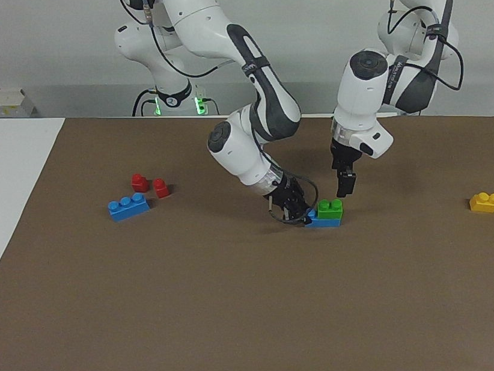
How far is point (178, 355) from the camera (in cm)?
80.7
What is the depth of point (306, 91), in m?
1.962
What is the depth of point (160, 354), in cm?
80.8
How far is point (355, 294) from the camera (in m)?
0.895
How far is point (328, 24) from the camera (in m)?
1.656
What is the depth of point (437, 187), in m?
1.079
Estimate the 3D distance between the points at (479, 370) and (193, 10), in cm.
96.5
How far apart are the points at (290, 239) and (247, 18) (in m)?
1.100
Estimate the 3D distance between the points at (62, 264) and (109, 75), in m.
1.212
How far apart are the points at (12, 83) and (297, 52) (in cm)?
141.2
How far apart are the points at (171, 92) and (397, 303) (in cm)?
97.0
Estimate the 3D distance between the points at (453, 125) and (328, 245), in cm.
62.9
